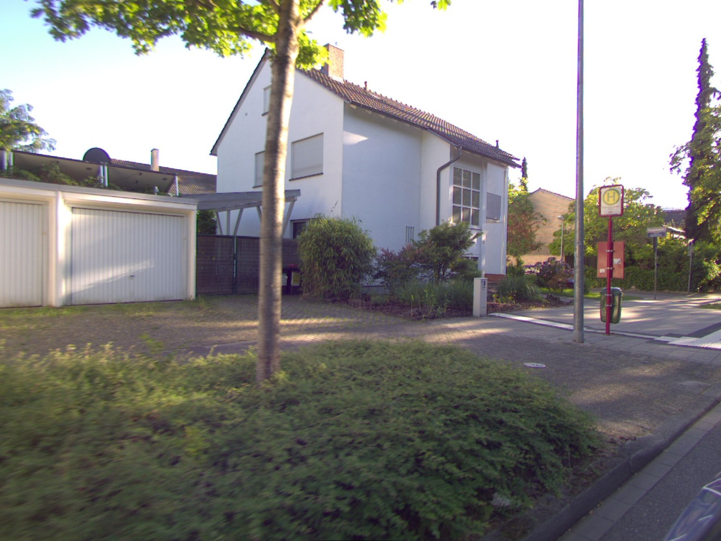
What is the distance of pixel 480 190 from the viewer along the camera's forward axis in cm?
1836

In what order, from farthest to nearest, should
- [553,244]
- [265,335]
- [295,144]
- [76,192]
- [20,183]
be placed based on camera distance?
[553,244]
[76,192]
[20,183]
[265,335]
[295,144]

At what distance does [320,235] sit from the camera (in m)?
12.6

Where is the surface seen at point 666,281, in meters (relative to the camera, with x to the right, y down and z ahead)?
(18.51, 0.65, 27.20)

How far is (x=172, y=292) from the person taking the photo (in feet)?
37.2

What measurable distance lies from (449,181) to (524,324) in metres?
7.99

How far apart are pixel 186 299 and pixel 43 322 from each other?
3.47 metres

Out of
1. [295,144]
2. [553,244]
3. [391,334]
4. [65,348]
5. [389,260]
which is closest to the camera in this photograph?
[295,144]

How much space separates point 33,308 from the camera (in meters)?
8.91

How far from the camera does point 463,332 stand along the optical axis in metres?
8.84

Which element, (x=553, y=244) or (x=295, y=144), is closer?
(x=295, y=144)

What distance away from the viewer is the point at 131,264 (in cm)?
1063

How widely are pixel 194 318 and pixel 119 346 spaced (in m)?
2.54

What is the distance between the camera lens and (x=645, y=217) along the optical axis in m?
27.5

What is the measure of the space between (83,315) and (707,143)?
36.4 m

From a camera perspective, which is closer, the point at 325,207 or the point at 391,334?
the point at 391,334

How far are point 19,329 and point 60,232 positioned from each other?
3.09 metres

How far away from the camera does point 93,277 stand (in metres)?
10.1

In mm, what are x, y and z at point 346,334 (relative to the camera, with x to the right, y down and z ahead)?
(-241, 1102, 7974)

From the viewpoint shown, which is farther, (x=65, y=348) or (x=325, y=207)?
(x=325, y=207)

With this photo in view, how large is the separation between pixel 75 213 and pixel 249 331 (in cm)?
526

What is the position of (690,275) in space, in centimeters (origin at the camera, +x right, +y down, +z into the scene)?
(1937, 27, 2637)

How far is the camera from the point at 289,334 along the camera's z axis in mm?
7797
